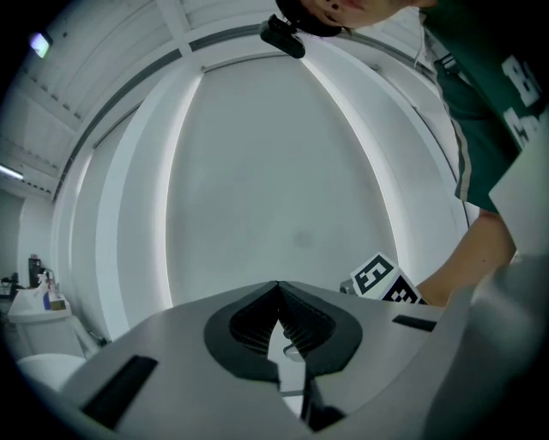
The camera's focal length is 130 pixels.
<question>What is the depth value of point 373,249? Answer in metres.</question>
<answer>roughly 0.310 m</answer>
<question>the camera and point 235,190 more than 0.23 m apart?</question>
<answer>yes</answer>
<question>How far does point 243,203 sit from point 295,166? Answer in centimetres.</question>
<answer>roughly 19.2 cm</answer>
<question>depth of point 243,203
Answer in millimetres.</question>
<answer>roughly 363 mm</answer>
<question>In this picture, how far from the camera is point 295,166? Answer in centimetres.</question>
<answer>roughly 37.3 cm</answer>
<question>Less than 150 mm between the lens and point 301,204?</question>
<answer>no</answer>
